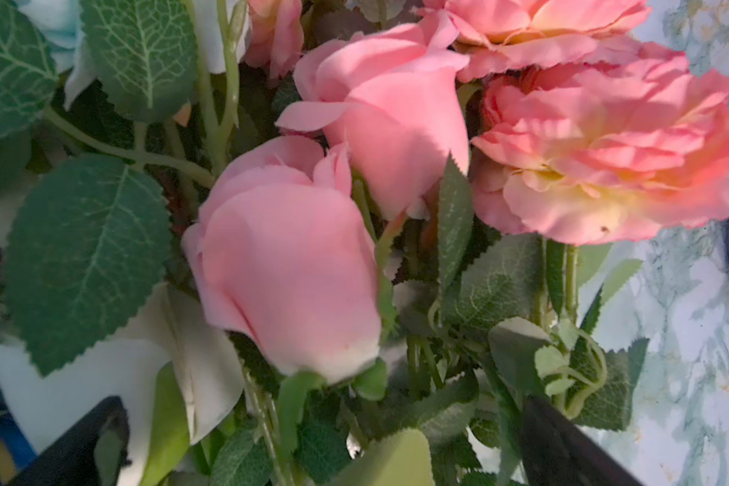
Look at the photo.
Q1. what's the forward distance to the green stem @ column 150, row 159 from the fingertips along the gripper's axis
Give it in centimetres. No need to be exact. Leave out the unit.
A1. 3

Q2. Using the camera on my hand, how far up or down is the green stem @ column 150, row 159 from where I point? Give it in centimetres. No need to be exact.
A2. up 5

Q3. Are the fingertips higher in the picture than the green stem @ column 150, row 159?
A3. no

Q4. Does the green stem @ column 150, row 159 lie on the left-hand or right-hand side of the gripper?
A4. left

